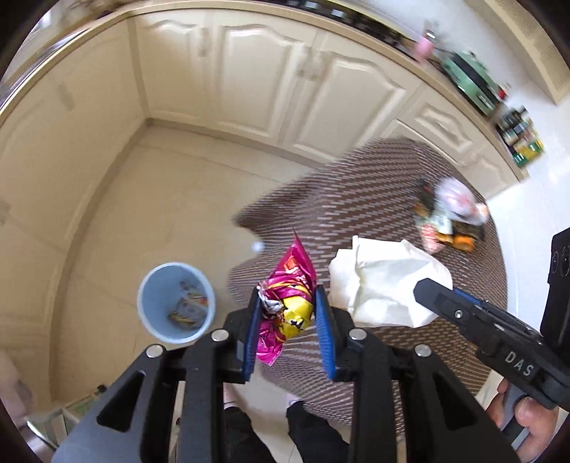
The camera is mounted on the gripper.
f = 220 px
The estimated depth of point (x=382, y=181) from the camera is 298 mm.
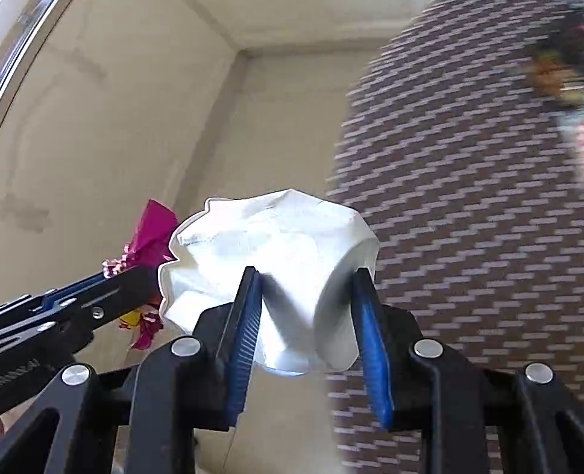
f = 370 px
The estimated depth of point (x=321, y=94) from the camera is 1129 mm.
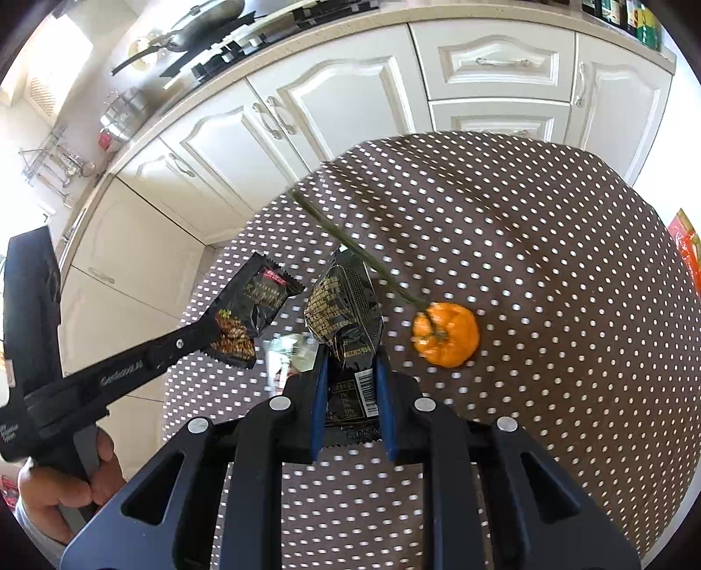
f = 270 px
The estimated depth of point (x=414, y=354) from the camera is 165 mm.
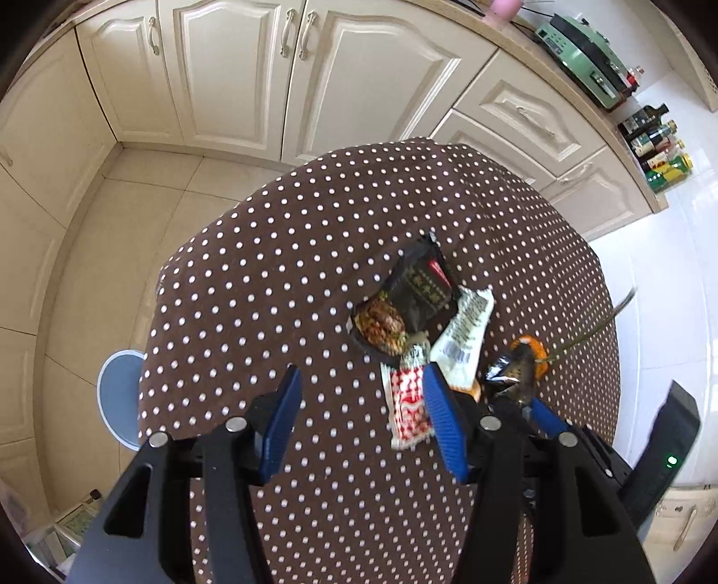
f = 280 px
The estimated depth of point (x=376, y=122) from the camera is 623 mm.
